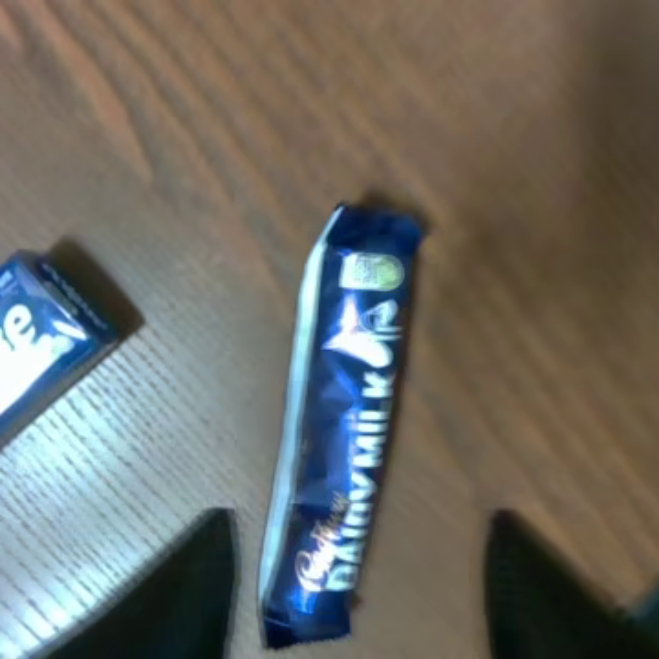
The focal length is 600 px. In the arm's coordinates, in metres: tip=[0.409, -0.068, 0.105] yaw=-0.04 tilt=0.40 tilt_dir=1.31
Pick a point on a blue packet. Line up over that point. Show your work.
Blue packet: pixel (357, 275)
Spot straight below the gripper: (324, 416)
Error right in the picture ≈ 0.009 m
Error up in the picture ≈ 0.045 m
Picture right, in the arm's axes = (cos(yaw), sin(yaw)) = (cos(-0.04), sin(-0.04)) = (0.999, -0.040)
Picture up, in the arm's axes = (-sin(yaw), cos(yaw)) = (0.040, 0.999)
Move = error right · picture right + error up · picture up = 0.009 · (0.999, -0.040) + 0.045 · (0.040, 0.999) = (0.011, 0.045) m
Goal = tip + move = (0.409, -0.068) + (0.011, 0.045) = (0.420, -0.023) m
Distance to move = √(0.011² + 0.045²) = 0.046 m
Lined up to begin with (within 0.02 m)? 0.046 ≥ 0.02, so no
